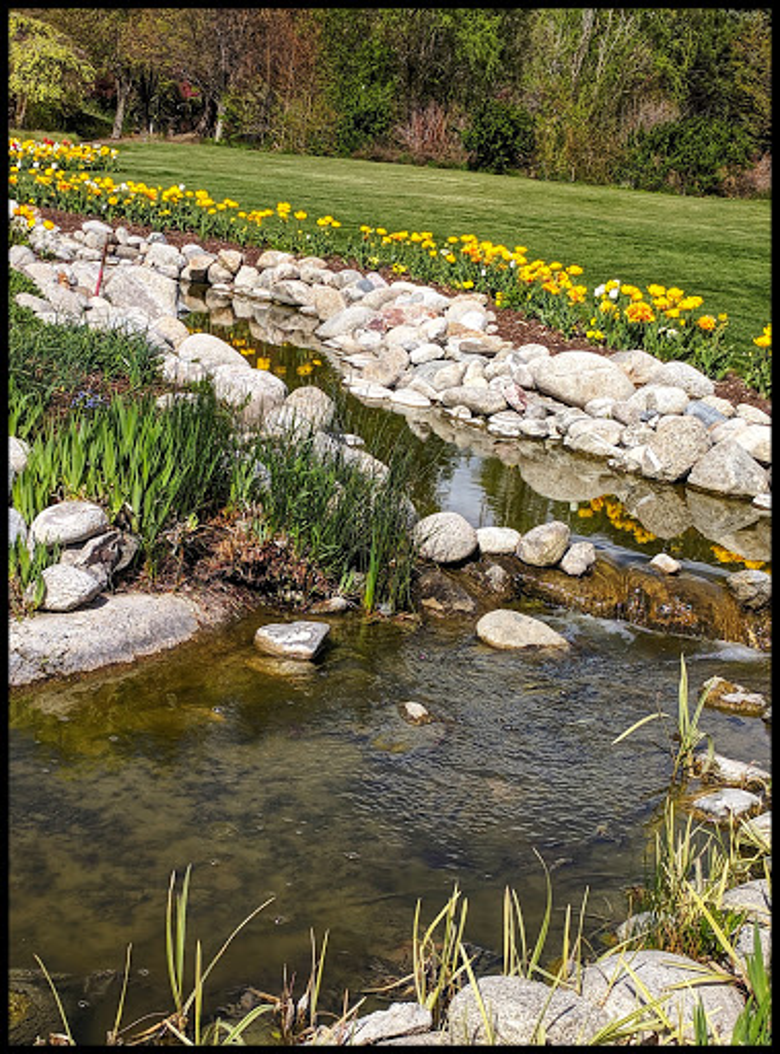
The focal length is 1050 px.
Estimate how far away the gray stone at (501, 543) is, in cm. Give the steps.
Endpoints: (477, 537), (520, 537)
Actual size ≈ 27.3 cm
Apparent size = 520 - 477 = 43 px
Distance = focal length * actual size / apparent size = 1050 * 27.3 / 43 = 666.6 cm
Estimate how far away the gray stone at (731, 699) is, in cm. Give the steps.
Endpoints: (700, 689), (769, 708)
Actual size ≈ 33.8 cm
Apparent size = sqrt((769 - 700)^2 + (708 - 689)^2) = 72 px
Distance = focal length * actual size / apparent size = 1050 * 33.8 / 72 = 492.9 cm
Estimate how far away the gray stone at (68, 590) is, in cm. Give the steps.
Endpoints: (44, 587), (102, 587)
Actual size ≈ 26.2 cm
Apparent size = 102 - 44 = 58 px
Distance = focal length * actual size / apparent size = 1050 * 26.2 / 58 = 474.3 cm
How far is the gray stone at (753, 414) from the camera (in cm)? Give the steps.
Endpoints: (735, 410), (771, 421)
Actual size ≈ 32.2 cm
Apparent size = sqrt((771 - 735)^2 + (421 - 410)^2) = 38 px
Distance = focal length * actual size / apparent size = 1050 * 32.2 / 38 = 889.7 cm
